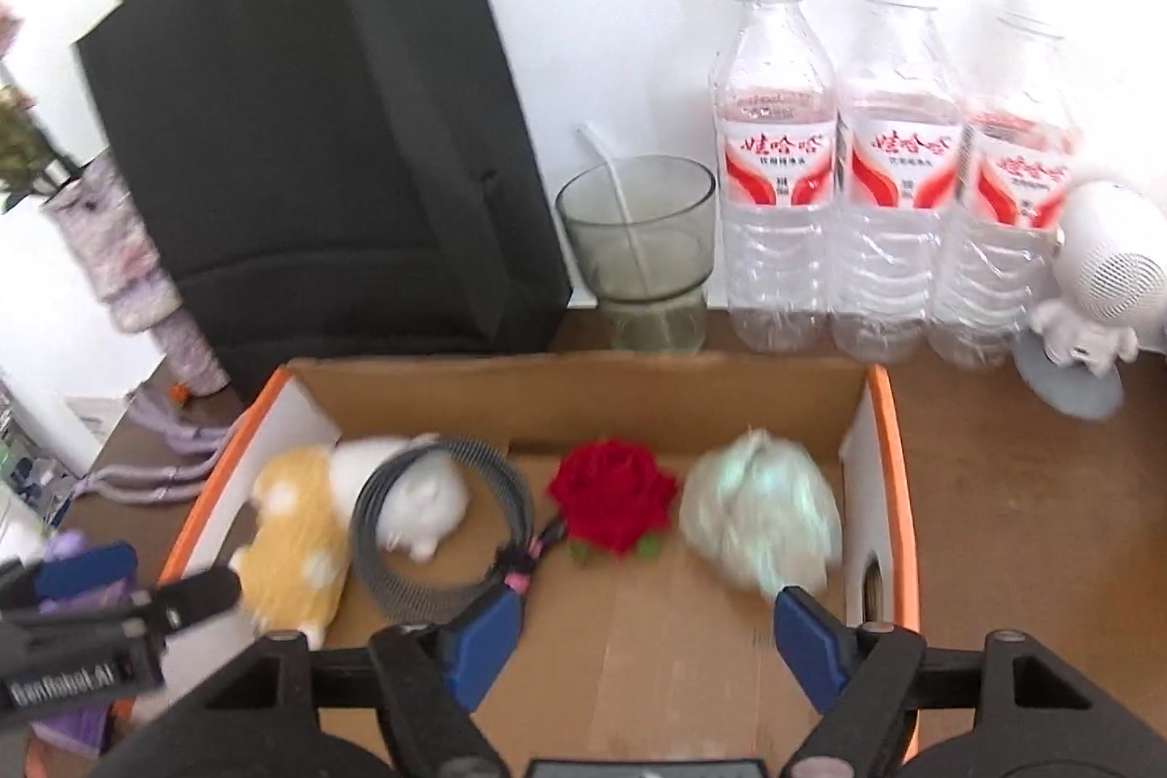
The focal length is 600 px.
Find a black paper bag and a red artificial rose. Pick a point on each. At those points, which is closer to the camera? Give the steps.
Black paper bag: at (307, 103), depth ≈ 20.2 cm
Red artificial rose: at (612, 494), depth ≈ 27.6 cm
Comparison: 20.2 < 27.6
Closer to the camera: black paper bag
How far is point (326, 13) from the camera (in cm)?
16.4
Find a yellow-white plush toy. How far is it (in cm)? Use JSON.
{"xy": [293, 566], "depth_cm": 25.4}
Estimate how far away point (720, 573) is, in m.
0.267
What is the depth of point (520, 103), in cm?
29.8
